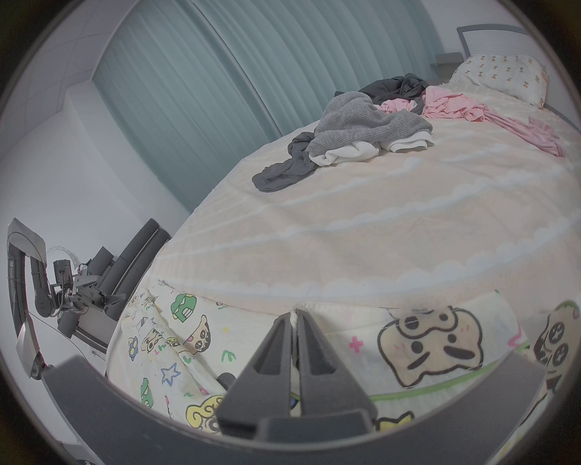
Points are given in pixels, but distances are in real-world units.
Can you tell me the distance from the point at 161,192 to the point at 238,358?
2.309 m

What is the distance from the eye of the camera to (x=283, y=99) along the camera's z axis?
3.338ft

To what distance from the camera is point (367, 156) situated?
221 mm

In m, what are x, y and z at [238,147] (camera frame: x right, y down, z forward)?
(-0.500, -0.840, 1.374)

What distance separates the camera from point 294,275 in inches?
5.86

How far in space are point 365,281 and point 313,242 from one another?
7.1 cm

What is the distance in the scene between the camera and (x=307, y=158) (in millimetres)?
293

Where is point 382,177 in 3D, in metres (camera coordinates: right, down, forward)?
(0.123, -0.074, 0.183)

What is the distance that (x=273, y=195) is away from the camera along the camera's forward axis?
308 millimetres

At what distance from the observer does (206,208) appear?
21.97 inches

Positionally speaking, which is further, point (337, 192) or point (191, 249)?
point (191, 249)

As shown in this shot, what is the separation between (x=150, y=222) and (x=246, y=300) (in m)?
2.099

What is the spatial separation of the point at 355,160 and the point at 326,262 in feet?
0.645

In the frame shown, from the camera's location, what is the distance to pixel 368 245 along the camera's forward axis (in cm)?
13.1

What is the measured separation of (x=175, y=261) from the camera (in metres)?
0.357

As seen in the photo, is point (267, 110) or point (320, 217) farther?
point (267, 110)

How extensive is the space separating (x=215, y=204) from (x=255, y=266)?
43.9cm

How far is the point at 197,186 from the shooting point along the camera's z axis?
5.719 ft

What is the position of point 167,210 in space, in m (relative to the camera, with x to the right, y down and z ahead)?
(-1.587, -0.290, 1.697)

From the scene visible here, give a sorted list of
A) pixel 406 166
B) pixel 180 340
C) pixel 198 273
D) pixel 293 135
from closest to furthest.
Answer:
pixel 180 340
pixel 406 166
pixel 198 273
pixel 293 135

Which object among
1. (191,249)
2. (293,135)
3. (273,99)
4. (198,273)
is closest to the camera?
(198,273)

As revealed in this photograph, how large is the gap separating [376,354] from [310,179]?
26.8 centimetres

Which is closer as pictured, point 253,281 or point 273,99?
point 253,281
